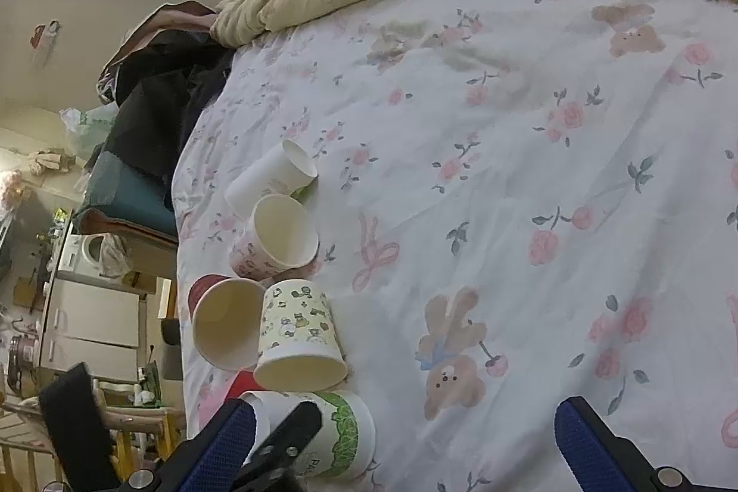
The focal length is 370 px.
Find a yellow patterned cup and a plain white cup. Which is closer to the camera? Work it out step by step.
Yellow patterned cup: pixel (298, 351), depth ≈ 23.3 cm
Plain white cup: pixel (278, 240), depth ≈ 30.1 cm
Depths: 23.3 < 30.1
Closer to the camera: yellow patterned cup
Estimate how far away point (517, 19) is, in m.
0.230
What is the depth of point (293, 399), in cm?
21.9
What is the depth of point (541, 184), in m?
0.207
